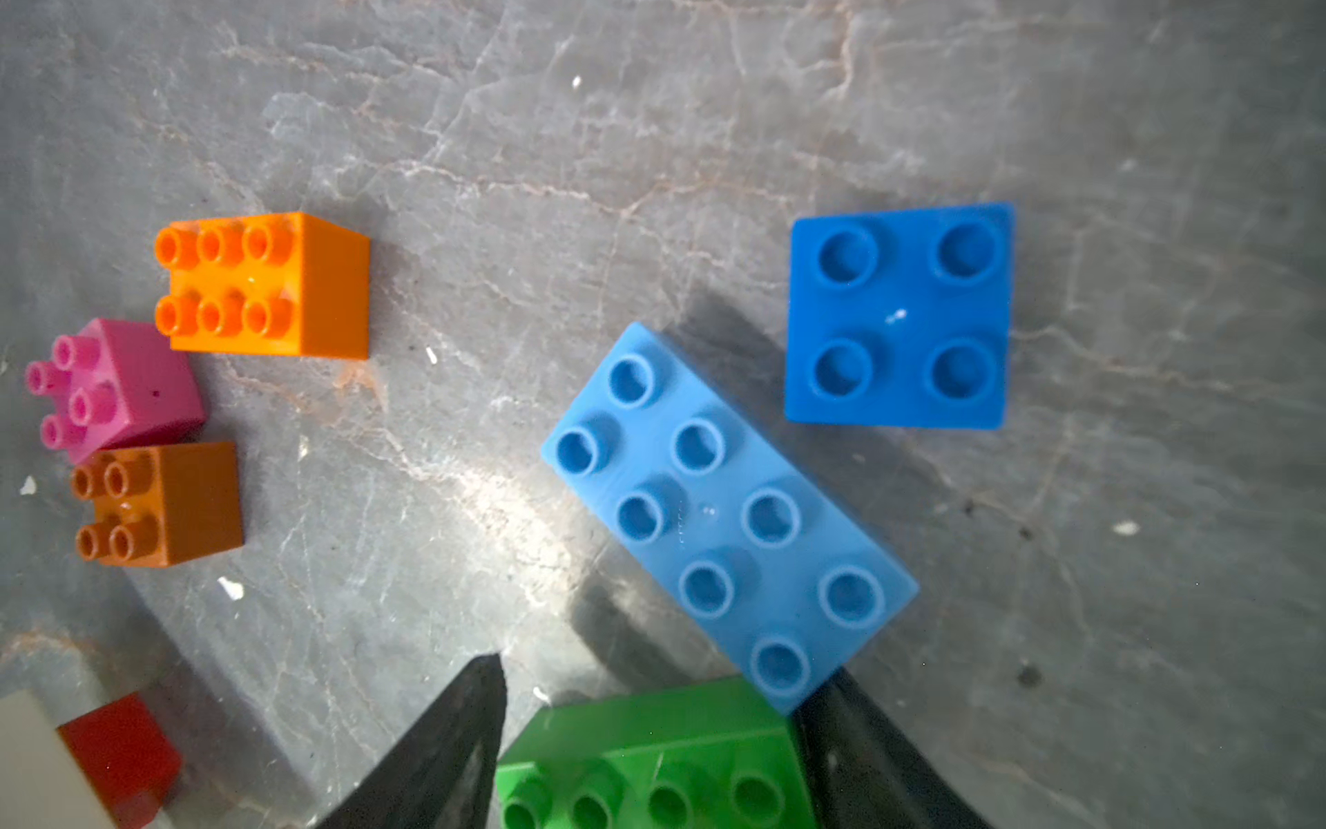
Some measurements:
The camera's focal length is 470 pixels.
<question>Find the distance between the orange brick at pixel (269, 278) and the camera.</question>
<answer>11.3 cm.</answer>
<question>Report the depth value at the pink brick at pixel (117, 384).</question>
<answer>13.3 cm.</answer>
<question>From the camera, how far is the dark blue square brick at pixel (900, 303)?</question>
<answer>7.1 cm.</answer>
